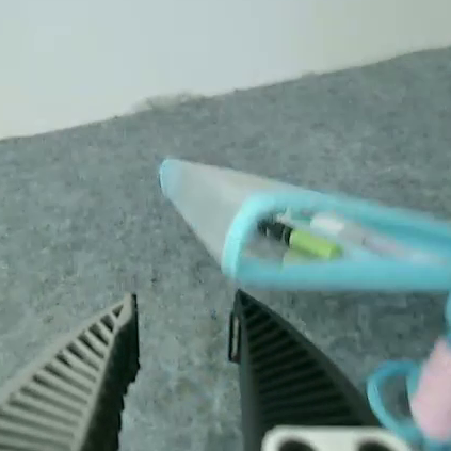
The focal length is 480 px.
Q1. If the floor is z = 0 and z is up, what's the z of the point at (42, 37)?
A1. Its height is 0.087 metres.

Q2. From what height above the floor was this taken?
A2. It's 0.236 metres up.

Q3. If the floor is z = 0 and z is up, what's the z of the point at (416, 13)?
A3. Its height is 0.040 metres.

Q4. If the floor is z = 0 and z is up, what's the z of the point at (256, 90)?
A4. It's 0.000 metres up.

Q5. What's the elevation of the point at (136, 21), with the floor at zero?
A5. It's 0.085 metres up.

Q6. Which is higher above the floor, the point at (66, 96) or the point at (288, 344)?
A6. It's the point at (288, 344).

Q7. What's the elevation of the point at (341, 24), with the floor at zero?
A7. It's 0.044 metres up.

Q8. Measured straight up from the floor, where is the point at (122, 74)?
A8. Its height is 0.040 metres.

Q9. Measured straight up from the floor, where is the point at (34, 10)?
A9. Its height is 0.110 metres.

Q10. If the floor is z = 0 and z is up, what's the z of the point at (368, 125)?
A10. Its height is 0.000 metres.

